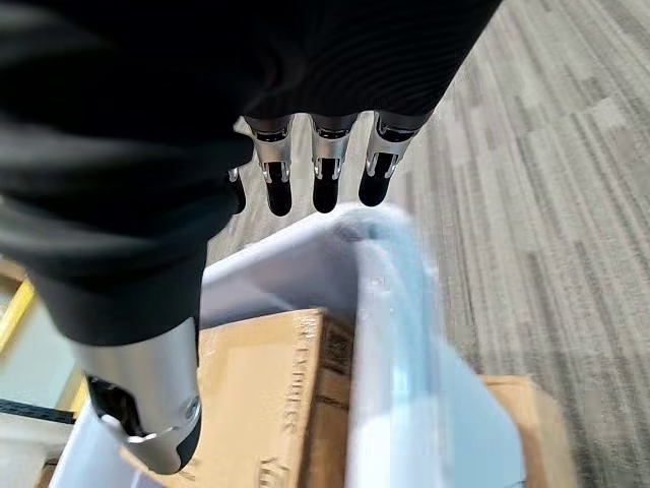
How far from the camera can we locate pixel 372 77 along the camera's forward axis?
7.3cm

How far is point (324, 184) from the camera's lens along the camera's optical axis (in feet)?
0.512

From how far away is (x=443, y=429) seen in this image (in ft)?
0.308

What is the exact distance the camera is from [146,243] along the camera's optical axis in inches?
1.97

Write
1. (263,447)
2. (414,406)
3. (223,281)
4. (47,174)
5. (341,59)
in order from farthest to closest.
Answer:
(223,281) > (263,447) > (414,406) > (341,59) > (47,174)

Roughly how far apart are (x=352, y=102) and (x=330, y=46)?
0.061 ft

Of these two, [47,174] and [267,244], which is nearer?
[47,174]

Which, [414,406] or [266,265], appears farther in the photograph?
[266,265]

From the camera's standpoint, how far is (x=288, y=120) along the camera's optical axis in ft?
0.418

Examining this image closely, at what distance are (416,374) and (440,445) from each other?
0.019m

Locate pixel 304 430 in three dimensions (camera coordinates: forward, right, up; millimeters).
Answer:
(146, -3, -78)

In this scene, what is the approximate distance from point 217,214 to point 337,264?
0.108 metres

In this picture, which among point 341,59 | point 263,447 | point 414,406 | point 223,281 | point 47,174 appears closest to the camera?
point 47,174

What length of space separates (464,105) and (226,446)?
92.0 cm

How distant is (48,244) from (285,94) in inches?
2.29

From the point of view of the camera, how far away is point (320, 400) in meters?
0.153

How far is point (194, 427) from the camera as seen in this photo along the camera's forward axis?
8.0 centimetres

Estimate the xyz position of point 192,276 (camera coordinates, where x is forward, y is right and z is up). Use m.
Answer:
(0.060, -0.022, -0.003)

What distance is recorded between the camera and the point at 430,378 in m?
0.100

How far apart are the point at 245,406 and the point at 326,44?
180 mm

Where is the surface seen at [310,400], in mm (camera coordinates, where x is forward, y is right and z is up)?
(152, 0, -67)

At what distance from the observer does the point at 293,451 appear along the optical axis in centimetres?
14.5
